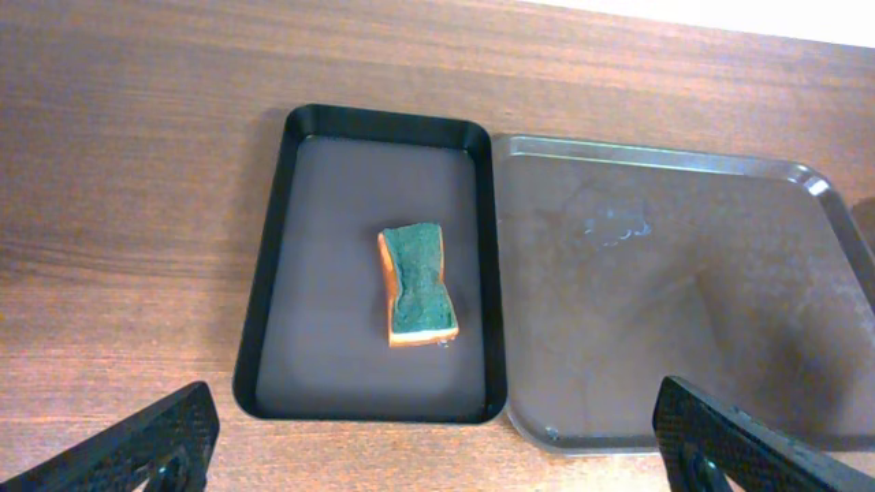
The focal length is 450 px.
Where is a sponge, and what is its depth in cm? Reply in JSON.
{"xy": [420, 286], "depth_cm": 34.9}
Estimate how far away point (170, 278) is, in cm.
35.0
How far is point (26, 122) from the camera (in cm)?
39.1
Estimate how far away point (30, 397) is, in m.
0.299
